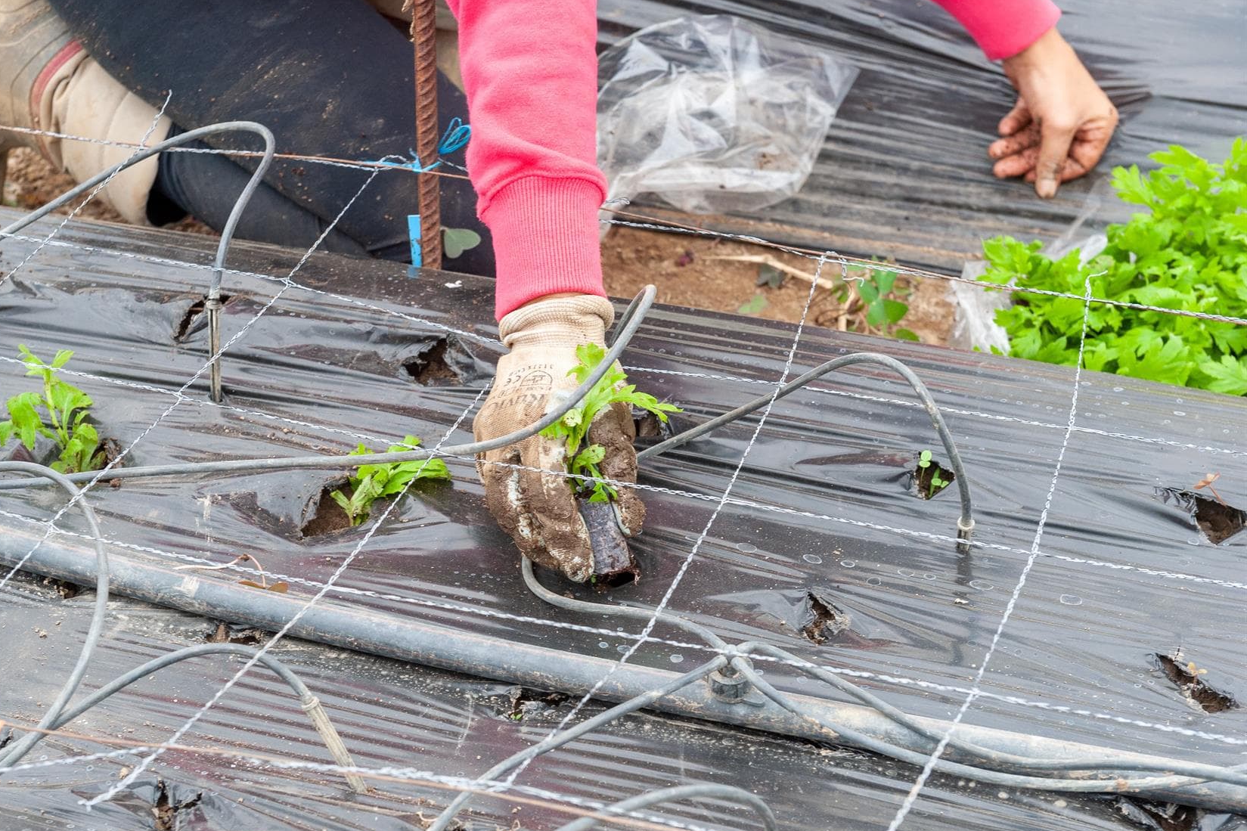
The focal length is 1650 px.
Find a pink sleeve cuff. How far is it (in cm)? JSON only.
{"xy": [544, 239], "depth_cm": 101.1}
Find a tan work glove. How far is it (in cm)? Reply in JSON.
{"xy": [527, 404], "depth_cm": 99.0}
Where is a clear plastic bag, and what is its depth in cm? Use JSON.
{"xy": [713, 114], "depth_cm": 160.3}
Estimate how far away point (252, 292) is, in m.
1.250
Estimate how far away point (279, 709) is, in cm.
94.1
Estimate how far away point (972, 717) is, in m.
0.934
